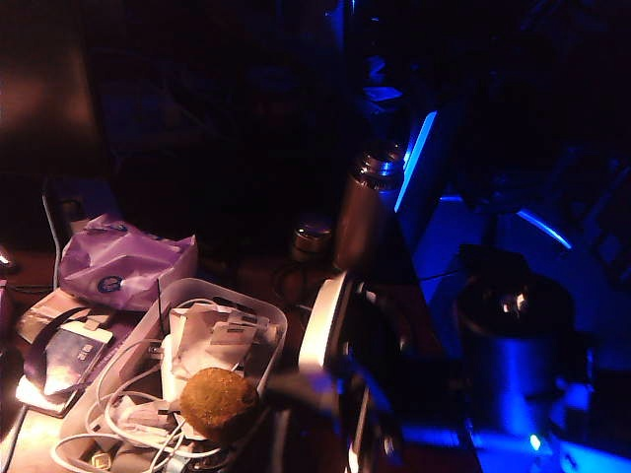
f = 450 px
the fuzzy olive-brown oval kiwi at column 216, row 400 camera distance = 16 inches
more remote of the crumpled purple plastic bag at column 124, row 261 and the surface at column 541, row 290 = The crumpled purple plastic bag at column 124, row 261
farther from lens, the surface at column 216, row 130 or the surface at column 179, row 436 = The surface at column 216, row 130
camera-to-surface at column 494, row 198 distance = 67 inches
